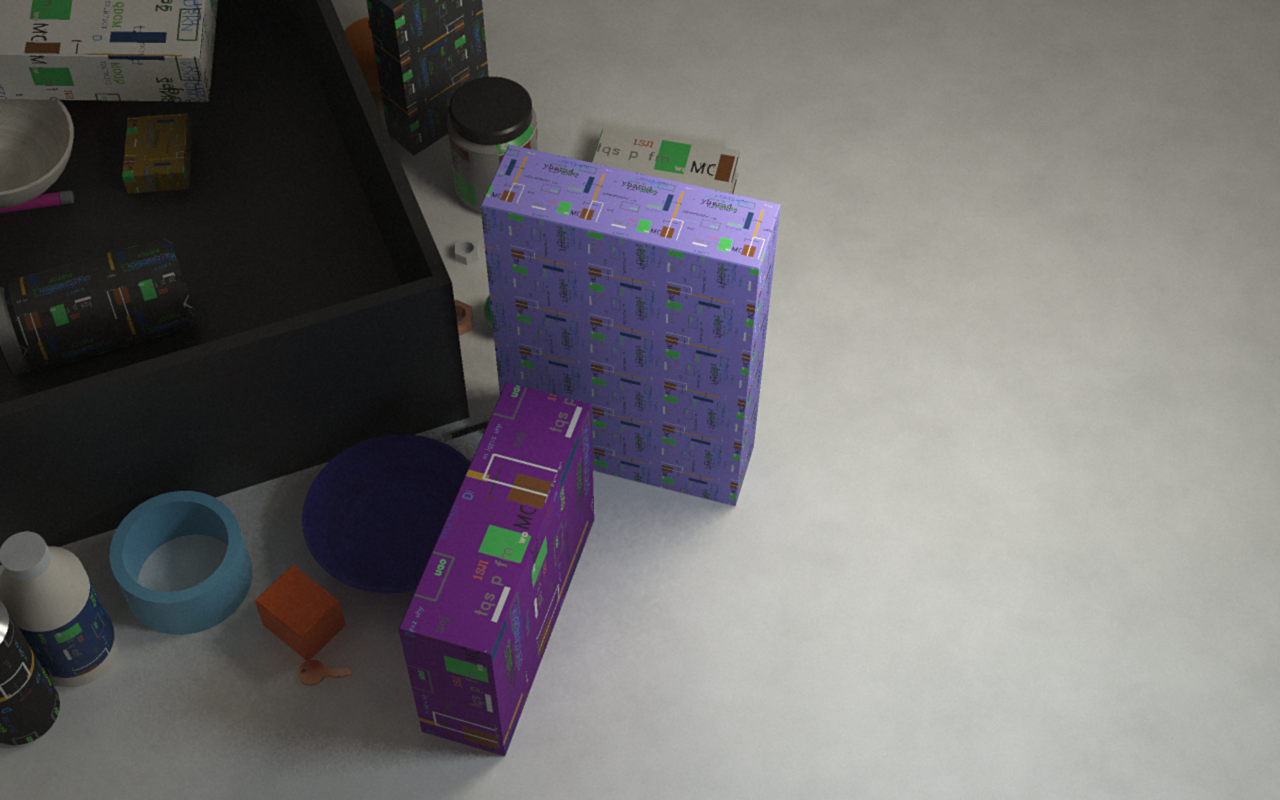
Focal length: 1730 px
- closer to viewer the point at (305, 522) vs the box @ (157, 153): point at (305, 522)
- further back: the point at (582, 24) or the block @ (300, 613): point at (582, 24)
- camera depth of the point at (498, 224) (m): 1.1
- camera-to-point at (565, 170) distance (m): 1.1
- the point at (26, 360) range from camera (m): 1.4
